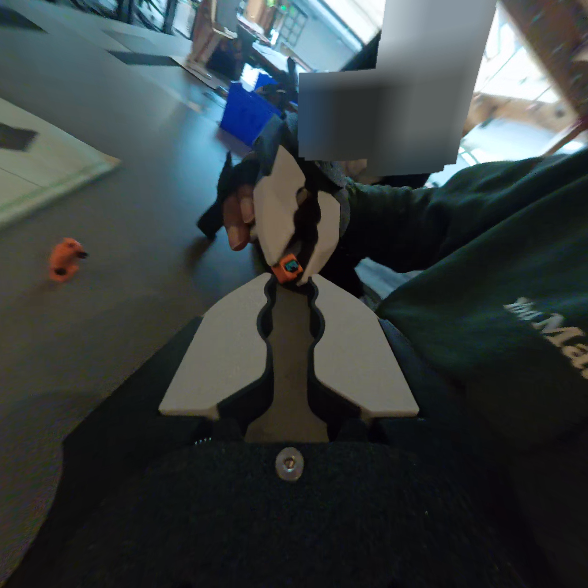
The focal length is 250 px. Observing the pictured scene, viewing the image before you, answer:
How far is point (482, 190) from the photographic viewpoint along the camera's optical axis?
33.4cm

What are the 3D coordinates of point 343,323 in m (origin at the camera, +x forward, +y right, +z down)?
(0.092, 0.019, 0.011)

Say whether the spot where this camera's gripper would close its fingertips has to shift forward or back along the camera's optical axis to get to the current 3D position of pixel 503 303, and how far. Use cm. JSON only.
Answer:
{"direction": "forward", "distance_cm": 6.5}

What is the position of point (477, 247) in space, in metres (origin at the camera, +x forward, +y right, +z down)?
(0.260, 0.193, -0.049)

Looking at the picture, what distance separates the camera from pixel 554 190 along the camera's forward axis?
248mm

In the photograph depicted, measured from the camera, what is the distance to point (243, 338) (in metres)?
0.084

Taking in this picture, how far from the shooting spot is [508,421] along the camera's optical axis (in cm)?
16.5

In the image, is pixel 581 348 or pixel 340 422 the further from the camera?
pixel 581 348

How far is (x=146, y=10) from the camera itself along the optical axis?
343.9cm

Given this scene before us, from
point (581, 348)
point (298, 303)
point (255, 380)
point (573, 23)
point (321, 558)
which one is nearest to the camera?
point (321, 558)

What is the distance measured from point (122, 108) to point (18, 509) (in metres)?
0.472

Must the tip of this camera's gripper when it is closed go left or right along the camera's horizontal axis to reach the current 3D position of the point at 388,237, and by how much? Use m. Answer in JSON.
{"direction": "right", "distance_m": 0.158}

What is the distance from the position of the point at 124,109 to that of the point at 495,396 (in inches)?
22.15

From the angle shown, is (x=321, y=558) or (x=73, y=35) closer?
(x=321, y=558)

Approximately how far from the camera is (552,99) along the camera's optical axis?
4.212 metres

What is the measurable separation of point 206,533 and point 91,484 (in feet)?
0.089

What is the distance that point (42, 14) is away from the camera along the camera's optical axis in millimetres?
421

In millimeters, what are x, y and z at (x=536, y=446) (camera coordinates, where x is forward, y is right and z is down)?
(152, 149, 94)

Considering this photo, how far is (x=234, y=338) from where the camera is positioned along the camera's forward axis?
84 millimetres

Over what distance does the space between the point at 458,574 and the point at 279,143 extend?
8.00 inches

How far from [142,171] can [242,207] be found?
218mm

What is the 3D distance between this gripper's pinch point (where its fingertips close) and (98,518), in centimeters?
11.7

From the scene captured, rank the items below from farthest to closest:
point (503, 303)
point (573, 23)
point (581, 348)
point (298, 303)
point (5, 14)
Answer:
1. point (573, 23)
2. point (5, 14)
3. point (298, 303)
4. point (503, 303)
5. point (581, 348)

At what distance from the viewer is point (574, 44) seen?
3436mm

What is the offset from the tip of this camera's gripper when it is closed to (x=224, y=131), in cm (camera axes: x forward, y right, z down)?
(40.6, -15.5, -35.2)

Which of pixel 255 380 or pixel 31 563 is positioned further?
pixel 255 380

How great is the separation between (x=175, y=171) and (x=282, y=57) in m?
3.381
